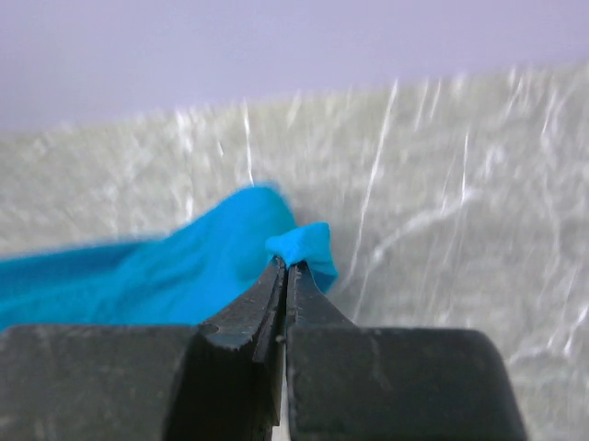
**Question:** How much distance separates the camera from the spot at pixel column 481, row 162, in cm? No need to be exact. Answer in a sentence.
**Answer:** The spot at pixel column 481, row 162 has a depth from the camera of 47 centimeters.

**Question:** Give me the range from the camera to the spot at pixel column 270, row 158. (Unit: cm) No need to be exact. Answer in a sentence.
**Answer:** The z-distance from the camera to the spot at pixel column 270, row 158 is 54 centimeters.

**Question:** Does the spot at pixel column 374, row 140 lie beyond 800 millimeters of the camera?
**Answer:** no

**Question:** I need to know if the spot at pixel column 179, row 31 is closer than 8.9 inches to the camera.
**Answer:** no

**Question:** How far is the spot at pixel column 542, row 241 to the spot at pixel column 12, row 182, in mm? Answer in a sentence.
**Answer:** In the real scene, the spot at pixel column 542, row 241 and the spot at pixel column 12, row 182 are separated by 832 millimeters, point to point.

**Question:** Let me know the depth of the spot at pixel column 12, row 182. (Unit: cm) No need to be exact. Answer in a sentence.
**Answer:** Seen from the camera, the spot at pixel column 12, row 182 lies at a depth of 64 centimeters.

